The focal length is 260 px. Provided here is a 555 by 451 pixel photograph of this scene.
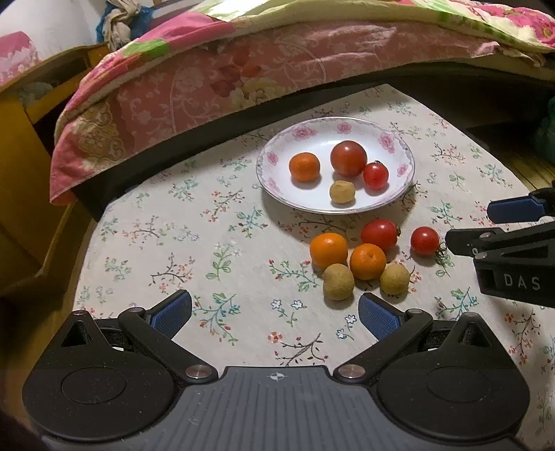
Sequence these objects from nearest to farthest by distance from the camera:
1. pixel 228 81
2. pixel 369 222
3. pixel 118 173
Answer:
pixel 369 222
pixel 228 81
pixel 118 173

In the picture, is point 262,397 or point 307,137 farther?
point 307,137

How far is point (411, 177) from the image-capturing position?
0.242 m

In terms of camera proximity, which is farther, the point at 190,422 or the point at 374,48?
the point at 374,48

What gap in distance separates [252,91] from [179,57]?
0.130 metres

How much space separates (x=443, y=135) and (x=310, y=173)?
242mm

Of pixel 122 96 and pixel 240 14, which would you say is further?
pixel 122 96

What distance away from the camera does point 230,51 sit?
316mm

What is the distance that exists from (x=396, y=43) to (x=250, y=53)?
0.876 ft

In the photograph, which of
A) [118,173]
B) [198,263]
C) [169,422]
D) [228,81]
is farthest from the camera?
[118,173]

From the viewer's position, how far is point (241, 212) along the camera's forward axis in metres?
0.303

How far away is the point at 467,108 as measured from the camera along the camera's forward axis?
0.465 metres

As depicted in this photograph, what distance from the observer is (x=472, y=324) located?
68 millimetres

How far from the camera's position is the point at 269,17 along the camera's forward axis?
28.7cm

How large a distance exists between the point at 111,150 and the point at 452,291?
1.627 feet

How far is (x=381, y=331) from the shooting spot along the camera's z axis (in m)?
0.109

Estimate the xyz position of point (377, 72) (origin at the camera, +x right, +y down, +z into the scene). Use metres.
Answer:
(0.180, -0.285, 0.372)

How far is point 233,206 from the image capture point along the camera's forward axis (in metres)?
0.311

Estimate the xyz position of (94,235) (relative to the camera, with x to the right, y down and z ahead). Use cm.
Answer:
(-29.7, 0.5, 34.7)

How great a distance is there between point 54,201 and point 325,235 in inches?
17.48

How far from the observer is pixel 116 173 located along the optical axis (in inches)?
14.57

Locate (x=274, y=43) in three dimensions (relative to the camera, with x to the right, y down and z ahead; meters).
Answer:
(-0.003, -0.290, 0.320)

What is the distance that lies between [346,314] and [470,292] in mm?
125
